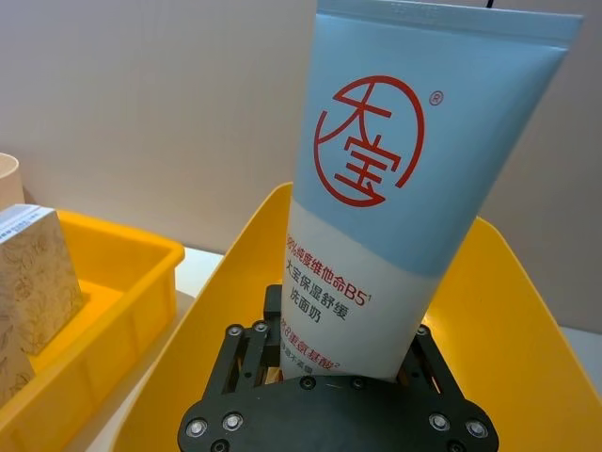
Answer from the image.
> In this picture, how far from the camera is the surface at (407, 228)?
Approximately 9.4cm
> Estimate the true distance between the surface at (148, 312) and the surface at (3, 240).
Approximately 10.8cm
> Which is nearest the camera out of the surface at (61, 44) and the surface at (495, 139)?
The surface at (495, 139)
> Can you measure the surface at (507, 262) to the surface at (61, 44)?
Approximately 45.2cm
> Guess how far the surface at (507, 262) is from the lens.
Approximately 28.6cm
